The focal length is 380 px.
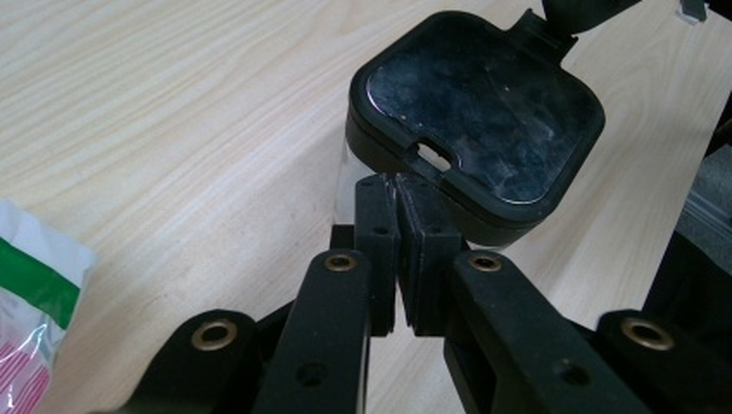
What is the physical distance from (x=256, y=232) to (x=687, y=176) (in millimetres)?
280

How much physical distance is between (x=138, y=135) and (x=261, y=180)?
70 millimetres

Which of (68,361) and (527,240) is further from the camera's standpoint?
(527,240)

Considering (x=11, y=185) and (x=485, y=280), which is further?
(x=11, y=185)

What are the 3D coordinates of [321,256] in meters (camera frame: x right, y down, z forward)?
(-0.009, 0.010, 0.077)

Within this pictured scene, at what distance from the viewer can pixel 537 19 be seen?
145mm

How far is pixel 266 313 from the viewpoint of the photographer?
16.6 centimetres

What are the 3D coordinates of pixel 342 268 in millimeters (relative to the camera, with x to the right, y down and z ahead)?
(-5, 12, 73)

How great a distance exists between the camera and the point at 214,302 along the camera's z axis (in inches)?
6.47

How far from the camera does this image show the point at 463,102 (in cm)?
11.9

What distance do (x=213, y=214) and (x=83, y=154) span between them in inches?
2.91

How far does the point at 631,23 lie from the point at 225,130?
0.354m

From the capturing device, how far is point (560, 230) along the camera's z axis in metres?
0.212

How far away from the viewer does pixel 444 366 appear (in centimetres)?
16.7

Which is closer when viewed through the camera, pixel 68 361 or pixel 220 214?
pixel 68 361

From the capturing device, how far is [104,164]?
18.6 cm

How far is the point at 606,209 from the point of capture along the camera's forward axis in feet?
0.738
